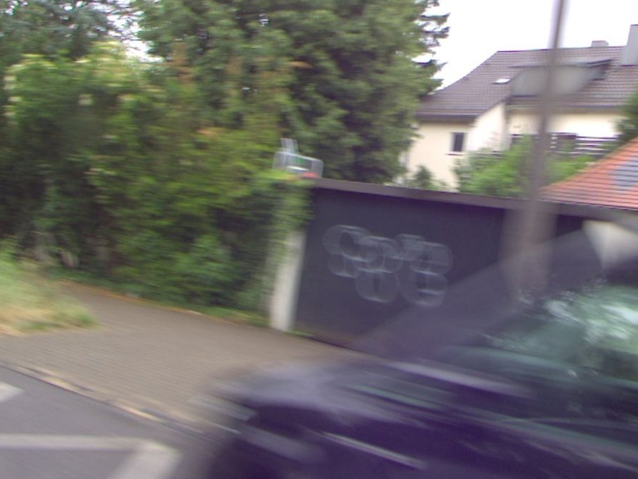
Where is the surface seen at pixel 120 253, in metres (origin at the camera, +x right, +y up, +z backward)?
(-3.94, -0.29, -15.26)

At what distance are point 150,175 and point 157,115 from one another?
1.10 m

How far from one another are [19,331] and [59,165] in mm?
5847

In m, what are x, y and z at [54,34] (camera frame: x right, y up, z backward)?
(-8.52, 6.48, -25.26)

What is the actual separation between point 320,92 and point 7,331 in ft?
43.7

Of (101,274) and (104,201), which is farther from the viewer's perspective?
(101,274)

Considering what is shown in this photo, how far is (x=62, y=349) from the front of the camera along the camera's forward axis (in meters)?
8.19

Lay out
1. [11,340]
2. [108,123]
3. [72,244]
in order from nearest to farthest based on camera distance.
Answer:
[11,340] < [108,123] < [72,244]

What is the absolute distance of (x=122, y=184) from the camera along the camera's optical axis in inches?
528

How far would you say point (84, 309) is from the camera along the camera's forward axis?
1013 cm

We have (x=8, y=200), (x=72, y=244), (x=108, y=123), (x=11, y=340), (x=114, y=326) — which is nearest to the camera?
(x=11, y=340)

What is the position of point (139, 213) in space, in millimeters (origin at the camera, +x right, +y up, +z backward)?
(-3073, 418, -13193)

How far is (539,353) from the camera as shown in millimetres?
3539

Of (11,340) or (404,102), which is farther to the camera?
(404,102)

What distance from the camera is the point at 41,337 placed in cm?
876

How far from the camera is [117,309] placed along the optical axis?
453 inches

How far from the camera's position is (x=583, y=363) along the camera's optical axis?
334 cm

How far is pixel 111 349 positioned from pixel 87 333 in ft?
3.23

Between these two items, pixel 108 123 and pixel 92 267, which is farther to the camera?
pixel 92 267

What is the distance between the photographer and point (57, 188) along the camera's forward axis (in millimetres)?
14712

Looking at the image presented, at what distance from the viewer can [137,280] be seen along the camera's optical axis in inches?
524

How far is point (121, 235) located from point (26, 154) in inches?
147

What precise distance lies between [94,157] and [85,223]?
1338 millimetres
